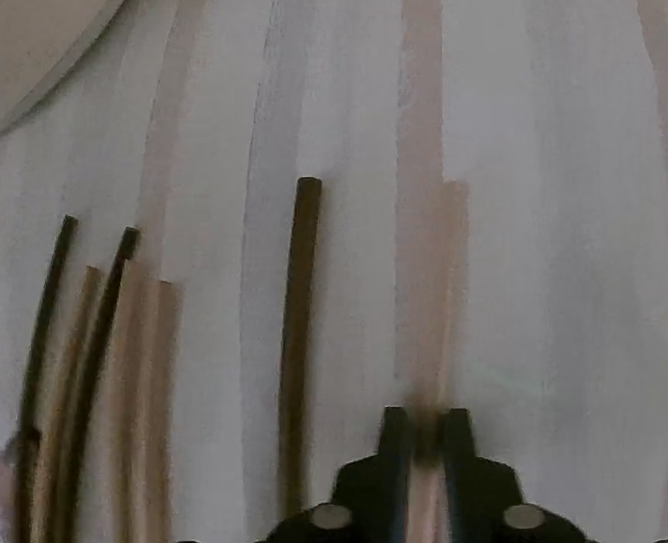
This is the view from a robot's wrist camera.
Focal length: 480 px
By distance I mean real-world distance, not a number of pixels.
Question: Estimate the distance that separates the spot at (332,363) and the spot at (434,71). A rough figure will do.
Answer: Around 0.10 m.

Question: If I drew a straight line from the spot at (45,121) to the spot at (387,262), how long would it be? A rough figure will do.
Answer: Around 0.16 m.

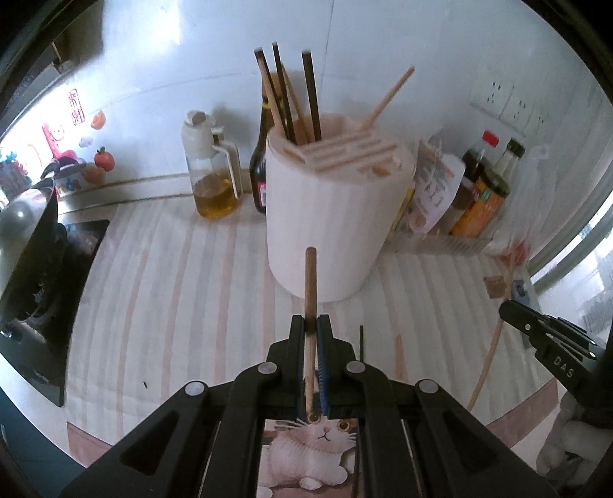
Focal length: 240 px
Question: Estimate the distance that separates the spot at (369,338) and the spot at (280,271). A rough figure will do.
Answer: Around 0.15 m.

Question: If I drew a straight line from the spot at (136,396) to the spot at (342,111), how long would it be? A rough figure will do.
Answer: Around 0.51 m.

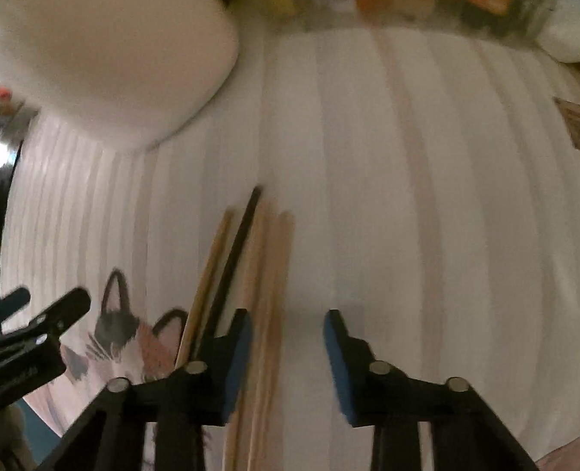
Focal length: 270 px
Question: Estimate the distance that separates the spot at (171,385) and the spot at (328,240). A rough figure will do.
Answer: Around 0.10 m.

Question: If I drew a straight line from the spot at (217,391) to the spot at (433,238), how long would it be? A rough figure will do.
Answer: Around 0.12 m.

